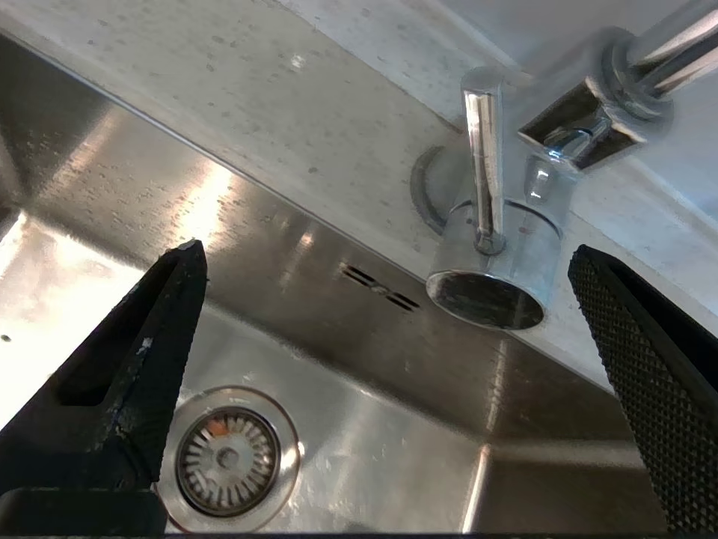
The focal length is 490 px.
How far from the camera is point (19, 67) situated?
215 mm

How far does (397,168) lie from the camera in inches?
10.19

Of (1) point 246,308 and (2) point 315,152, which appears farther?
(1) point 246,308

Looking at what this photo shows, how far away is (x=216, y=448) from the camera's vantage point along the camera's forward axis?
0.390m

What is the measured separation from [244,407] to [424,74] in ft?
0.958

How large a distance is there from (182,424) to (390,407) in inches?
7.25

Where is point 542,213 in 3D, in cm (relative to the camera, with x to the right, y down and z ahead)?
(6.8, -2.1, 18.2)

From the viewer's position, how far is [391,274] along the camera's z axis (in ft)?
0.851

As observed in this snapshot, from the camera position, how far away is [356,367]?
42.5cm

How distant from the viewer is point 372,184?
0.250 m

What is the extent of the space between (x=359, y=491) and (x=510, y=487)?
140 millimetres

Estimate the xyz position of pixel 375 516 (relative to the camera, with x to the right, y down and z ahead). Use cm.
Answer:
(1.4, 22.0, 42.9)

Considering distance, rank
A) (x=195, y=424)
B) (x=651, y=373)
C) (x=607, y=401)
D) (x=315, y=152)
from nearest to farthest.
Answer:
(x=651, y=373)
(x=315, y=152)
(x=607, y=401)
(x=195, y=424)

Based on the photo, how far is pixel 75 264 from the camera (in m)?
0.374

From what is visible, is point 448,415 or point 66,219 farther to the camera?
point 448,415

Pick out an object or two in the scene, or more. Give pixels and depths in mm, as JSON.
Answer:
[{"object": "faucet", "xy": [492, 263], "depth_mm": 173}]

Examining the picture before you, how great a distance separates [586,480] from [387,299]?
0.781 feet

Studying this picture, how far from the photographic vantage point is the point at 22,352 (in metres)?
0.354
